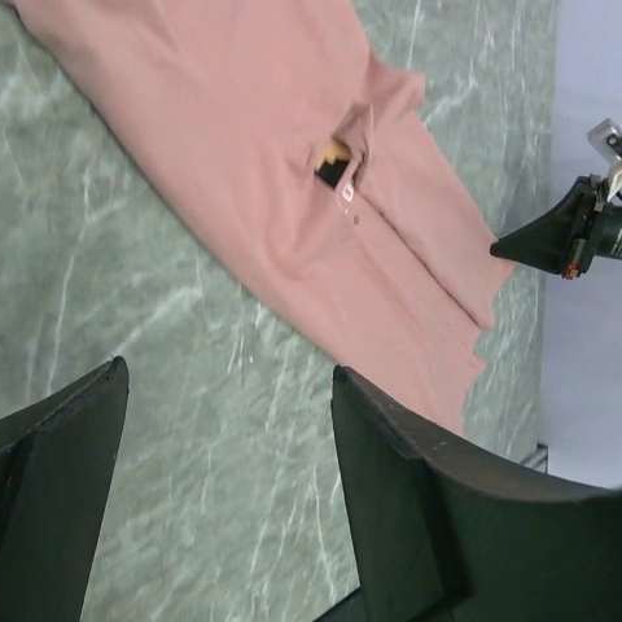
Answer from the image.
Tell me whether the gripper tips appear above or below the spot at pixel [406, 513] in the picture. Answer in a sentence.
The gripper tips appear above the spot at pixel [406, 513] in the picture.
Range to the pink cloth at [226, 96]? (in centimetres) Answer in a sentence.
From the viewpoint of this photo, the pink cloth at [226, 96] is 33.6cm away.
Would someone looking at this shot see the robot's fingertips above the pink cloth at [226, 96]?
No.
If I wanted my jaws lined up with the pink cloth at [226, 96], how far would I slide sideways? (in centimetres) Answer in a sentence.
The side-to-side move that centers the gripper on the pink cloth at [226, 96] is 1.2cm left.
